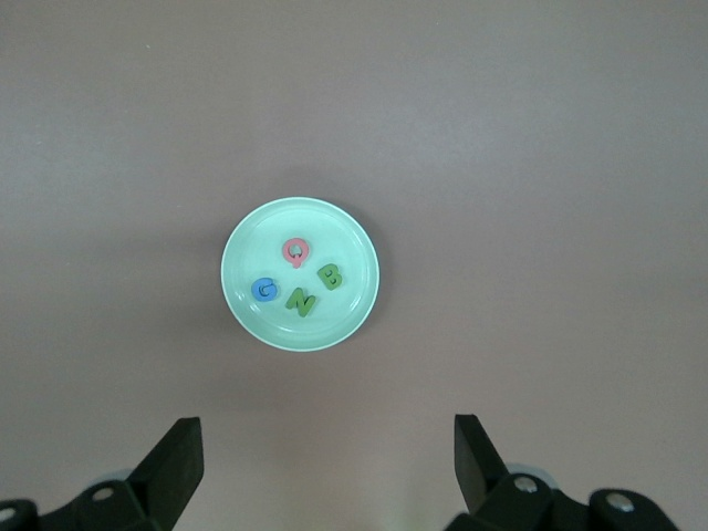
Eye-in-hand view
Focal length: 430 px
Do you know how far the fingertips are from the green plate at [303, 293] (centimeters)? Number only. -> 40.3
